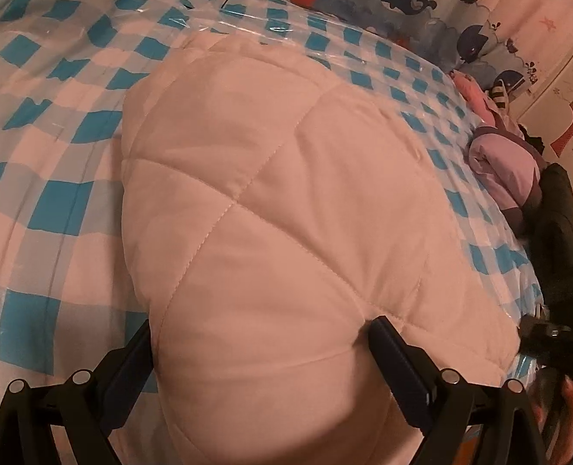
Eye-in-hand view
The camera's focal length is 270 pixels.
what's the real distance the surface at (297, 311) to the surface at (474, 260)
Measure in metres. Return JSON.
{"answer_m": 0.394}

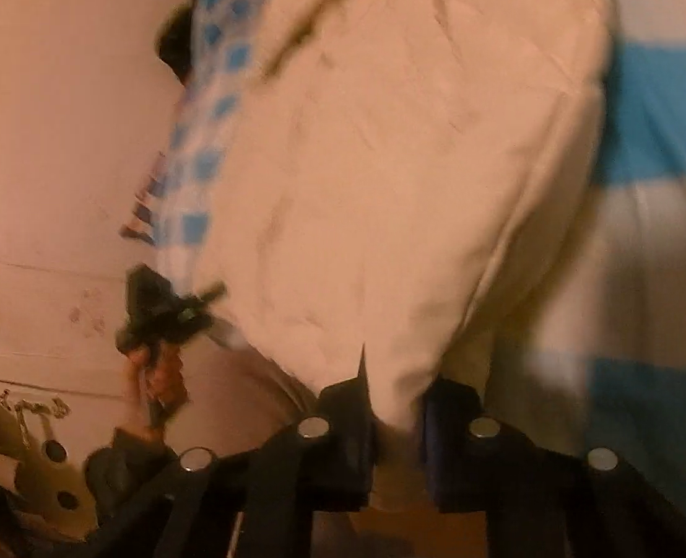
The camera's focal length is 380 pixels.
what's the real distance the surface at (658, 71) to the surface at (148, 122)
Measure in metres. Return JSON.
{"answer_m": 1.014}

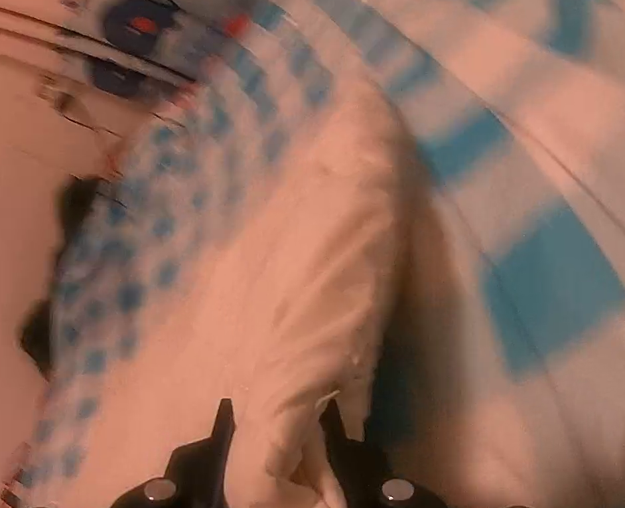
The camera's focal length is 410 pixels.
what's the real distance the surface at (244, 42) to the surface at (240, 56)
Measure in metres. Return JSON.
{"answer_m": 0.036}

